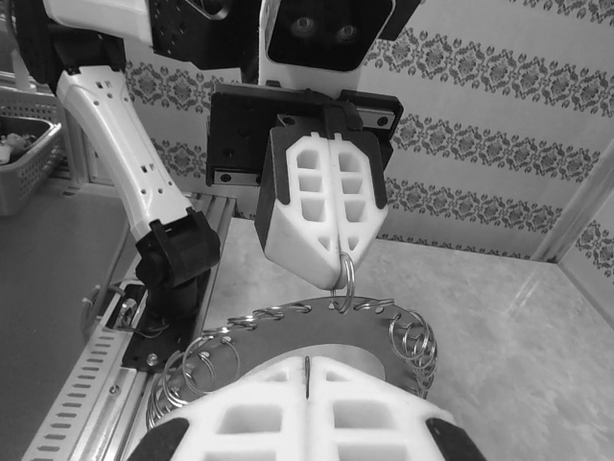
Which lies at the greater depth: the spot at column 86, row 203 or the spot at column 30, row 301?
the spot at column 86, row 203
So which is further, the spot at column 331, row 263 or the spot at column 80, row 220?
That would be the spot at column 80, row 220.
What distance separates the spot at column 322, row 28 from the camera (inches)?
Maybe 5.9 in.
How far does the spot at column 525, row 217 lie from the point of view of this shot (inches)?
32.9 in.
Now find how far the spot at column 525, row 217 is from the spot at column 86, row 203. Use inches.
About 35.3 in.
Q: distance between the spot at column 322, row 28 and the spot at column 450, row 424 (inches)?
Approximately 5.7 in.
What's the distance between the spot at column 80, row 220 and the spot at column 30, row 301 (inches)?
Roughly 7.3 in.
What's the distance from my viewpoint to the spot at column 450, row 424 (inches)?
Somewhere near 2.4 in.
